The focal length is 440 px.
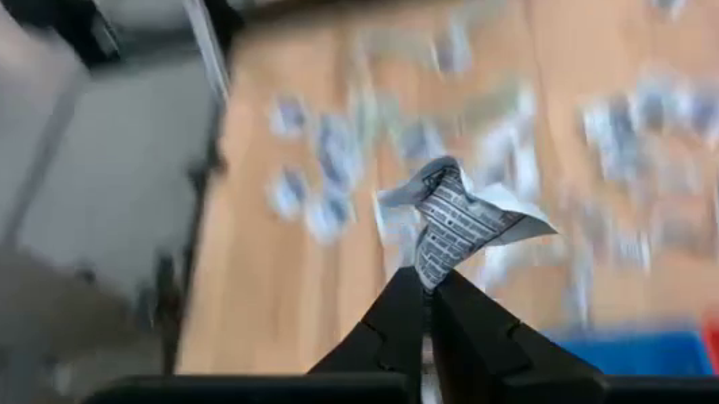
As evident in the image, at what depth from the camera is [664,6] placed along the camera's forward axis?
48.4 centimetres

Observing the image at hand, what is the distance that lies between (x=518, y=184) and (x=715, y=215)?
17.1 centimetres

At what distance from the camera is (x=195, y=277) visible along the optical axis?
52.1cm

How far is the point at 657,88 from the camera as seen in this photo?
44.0 cm

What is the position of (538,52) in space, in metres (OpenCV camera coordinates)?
(0.213, -0.178, 0.511)

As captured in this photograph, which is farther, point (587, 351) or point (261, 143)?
point (261, 143)

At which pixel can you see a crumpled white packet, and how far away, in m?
(457,218), 0.096 m

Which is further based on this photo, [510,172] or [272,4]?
[272,4]

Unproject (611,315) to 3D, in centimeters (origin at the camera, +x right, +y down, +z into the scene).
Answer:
(21.6, 9.7, 36.0)

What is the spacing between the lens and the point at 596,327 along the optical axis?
0.36 metres

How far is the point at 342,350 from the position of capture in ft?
0.21

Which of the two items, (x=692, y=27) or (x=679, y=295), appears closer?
(x=679, y=295)

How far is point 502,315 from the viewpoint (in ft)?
0.24

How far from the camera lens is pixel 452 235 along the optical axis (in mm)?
95

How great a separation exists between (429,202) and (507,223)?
0.02 metres

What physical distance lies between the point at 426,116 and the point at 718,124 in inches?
11.46

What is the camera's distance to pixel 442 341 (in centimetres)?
8.4

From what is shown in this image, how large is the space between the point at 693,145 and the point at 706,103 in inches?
1.96
